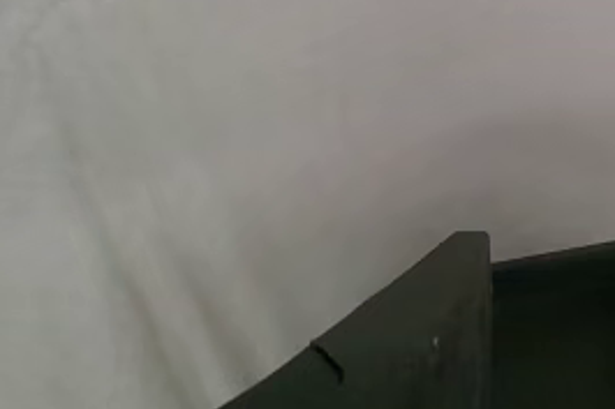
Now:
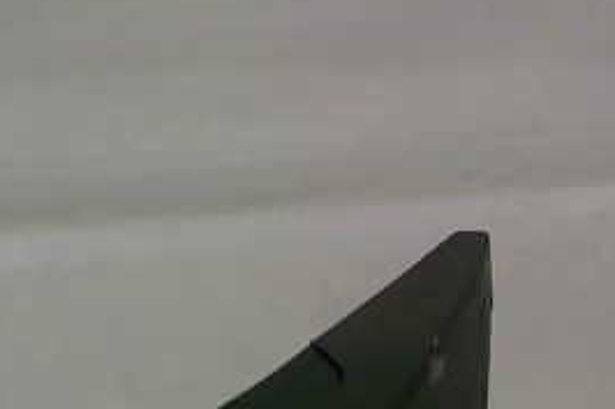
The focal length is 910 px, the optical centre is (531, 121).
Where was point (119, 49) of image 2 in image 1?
out of view
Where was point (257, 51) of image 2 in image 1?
out of view
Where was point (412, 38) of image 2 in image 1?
out of view
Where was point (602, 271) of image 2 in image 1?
out of view
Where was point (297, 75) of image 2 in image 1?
out of view
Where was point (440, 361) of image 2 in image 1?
on the gripper
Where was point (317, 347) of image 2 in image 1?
on the gripper
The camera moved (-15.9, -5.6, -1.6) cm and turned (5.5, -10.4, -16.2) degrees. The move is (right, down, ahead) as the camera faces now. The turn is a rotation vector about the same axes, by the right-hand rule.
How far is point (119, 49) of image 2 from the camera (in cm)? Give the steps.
Match in image 1: out of view, so can't triangulate
Estimated depth ≈ 27.8 cm
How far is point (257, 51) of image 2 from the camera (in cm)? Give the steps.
Match in image 1: out of view, so can't triangulate
Estimated depth ≈ 28.5 cm
